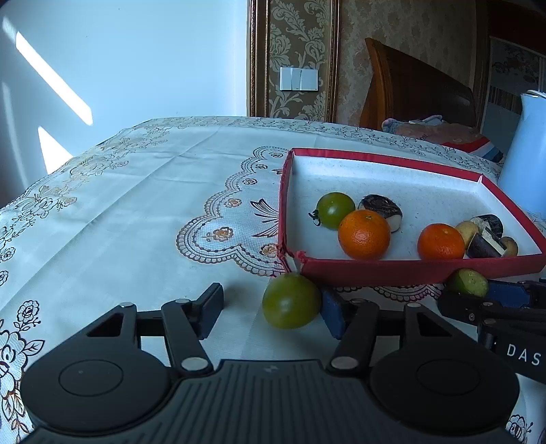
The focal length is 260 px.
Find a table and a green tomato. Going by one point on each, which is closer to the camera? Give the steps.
Table: pixel (143, 191), depth ≈ 28.3 cm
Green tomato: pixel (291, 301), depth ≈ 13.2 cm
Comparison: 13.2 < 28.3
Answer: green tomato
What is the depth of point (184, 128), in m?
0.522
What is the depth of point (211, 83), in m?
0.751
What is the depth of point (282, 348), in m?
0.136
